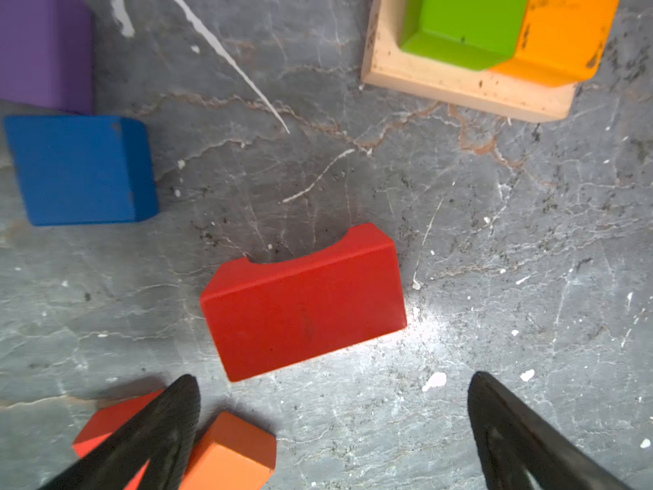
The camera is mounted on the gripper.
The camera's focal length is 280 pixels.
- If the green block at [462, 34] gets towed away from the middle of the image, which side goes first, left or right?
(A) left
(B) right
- (B) right
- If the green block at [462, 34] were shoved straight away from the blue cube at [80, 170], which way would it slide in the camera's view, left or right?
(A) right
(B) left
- (A) right
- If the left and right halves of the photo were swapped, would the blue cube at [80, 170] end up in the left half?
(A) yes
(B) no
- (B) no
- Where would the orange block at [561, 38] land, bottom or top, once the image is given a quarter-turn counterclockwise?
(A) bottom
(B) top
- (B) top
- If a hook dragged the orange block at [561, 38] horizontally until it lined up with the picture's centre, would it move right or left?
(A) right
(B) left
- (B) left
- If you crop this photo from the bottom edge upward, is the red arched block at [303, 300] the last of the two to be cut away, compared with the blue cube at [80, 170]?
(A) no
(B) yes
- (A) no
